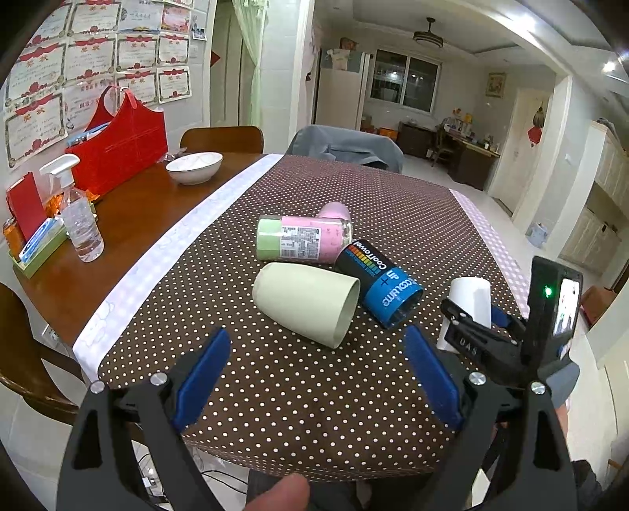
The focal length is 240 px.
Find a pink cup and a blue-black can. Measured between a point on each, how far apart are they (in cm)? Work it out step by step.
Pink cup: pixel (336, 210), depth ≈ 38.9 cm
Blue-black can: pixel (377, 283), depth ≈ 26.5 cm
Difference in the image plane ≈ 11.4 cm
Depth difference = 38.9 - 26.5 = 12.4 cm
Total distance = √(difference in the image plane² + depth difference²) = √(11.4² + 12.4²) = 16.8 cm
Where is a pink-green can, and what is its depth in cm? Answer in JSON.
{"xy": [303, 240], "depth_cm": 32.3}
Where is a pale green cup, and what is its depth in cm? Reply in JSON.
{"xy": [307, 303], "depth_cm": 22.4}
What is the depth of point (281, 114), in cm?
221.2
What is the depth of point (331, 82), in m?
3.18
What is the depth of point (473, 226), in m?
0.53
